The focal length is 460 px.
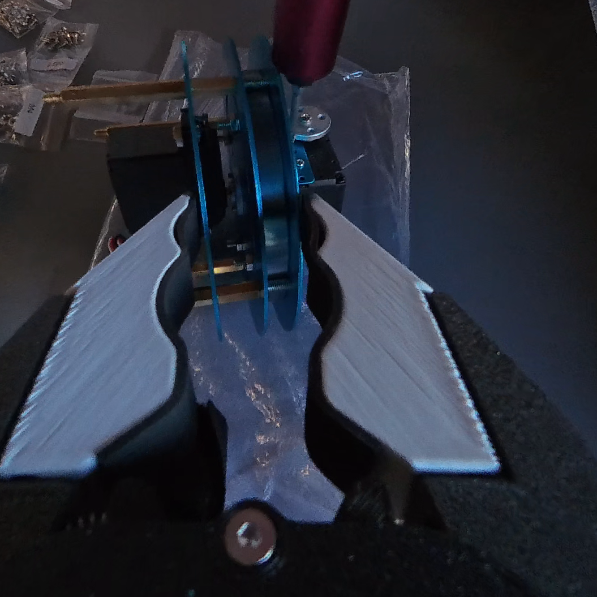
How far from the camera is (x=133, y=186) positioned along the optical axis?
0.158m

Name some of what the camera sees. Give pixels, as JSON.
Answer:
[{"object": "clear plastic bag", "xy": [373, 121]}]

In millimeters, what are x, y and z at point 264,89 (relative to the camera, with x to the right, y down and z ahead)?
(-12, -71, 144)

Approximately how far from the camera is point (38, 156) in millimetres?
246

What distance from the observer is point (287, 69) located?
0.134 meters

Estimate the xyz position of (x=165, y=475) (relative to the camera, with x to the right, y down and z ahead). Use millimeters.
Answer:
(-22, 28, 77)

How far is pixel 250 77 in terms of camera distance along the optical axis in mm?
147

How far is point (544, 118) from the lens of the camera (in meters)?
0.298

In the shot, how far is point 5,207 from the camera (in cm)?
23.4

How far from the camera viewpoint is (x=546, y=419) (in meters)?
0.076

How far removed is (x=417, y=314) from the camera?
92mm
